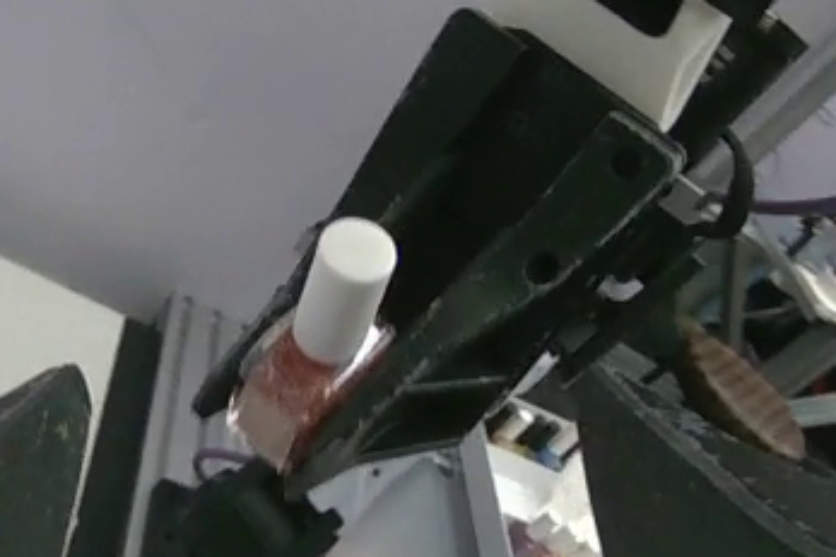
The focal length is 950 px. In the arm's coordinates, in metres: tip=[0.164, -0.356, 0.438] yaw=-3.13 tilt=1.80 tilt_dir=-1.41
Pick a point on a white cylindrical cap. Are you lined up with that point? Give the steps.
White cylindrical cap: pixel (352, 254)
Going straight down, the gripper lands: below the picture
Gap right in the picture ~ 0.008 m
Gap up in the picture ~ 0.048 m
Picture right, in the arm's axes = (cos(yaw), sin(yaw)) = (cos(-3.13), sin(-3.13)) = (-1.000, -0.012)
Picture up, in the arm's axes = (-sin(yaw), cos(yaw)) = (0.012, -1.000)
Move = gap right * picture right + gap up * picture up = 0.008 * (-1.000, -0.012) + 0.048 * (0.012, -1.000) = (-0.007, -0.048) m
Goal = tip + move = (0.164, -0.356) + (-0.007, -0.048) = (0.157, -0.404) m
Distance to move = sqrt((-0.007)**2 + (-0.048)**2) = 0.049 m
Lined up (within 0.02 m)? 0.049 >= 0.02, so no
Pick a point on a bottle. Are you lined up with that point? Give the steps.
Bottle: pixel (326, 338)
Going straight down, the gripper lands: below the picture
Gap right in the picture ~ 0.015 m
Gap up in the picture ~ 0.047 m
Picture right, in the arm's axes = (cos(yaw), sin(yaw)) = (cos(-3.13), sin(-3.13)) = (-1.000, -0.012)
Picture up, in the arm's axes = (-sin(yaw), cos(yaw)) = (0.012, -1.000)
Move = gap right * picture right + gap up * picture up = 0.015 * (-1.000, -0.012) + 0.047 * (0.012, -1.000) = (-0.014, -0.047) m
Goal = tip + move = (0.164, -0.356) + (-0.014, -0.047) = (0.150, -0.403) m
Distance to move = sqrt((-0.014)**2 + (-0.047)**2) = 0.049 m
Lined up (within 0.02 m)? 0.049 >= 0.02, so no
